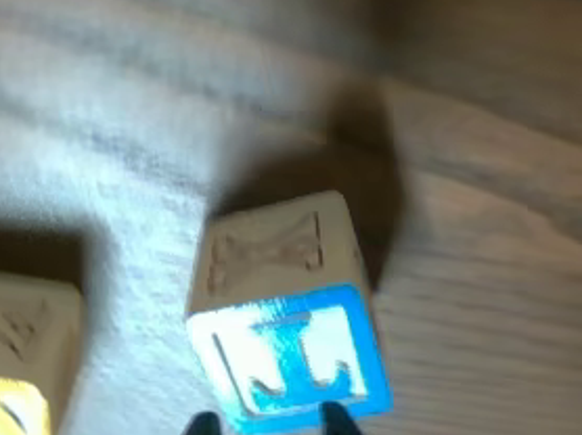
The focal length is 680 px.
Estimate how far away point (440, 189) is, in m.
0.132
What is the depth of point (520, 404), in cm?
16.1
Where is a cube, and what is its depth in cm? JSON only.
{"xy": [281, 325], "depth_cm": 11.4}
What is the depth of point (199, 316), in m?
0.114
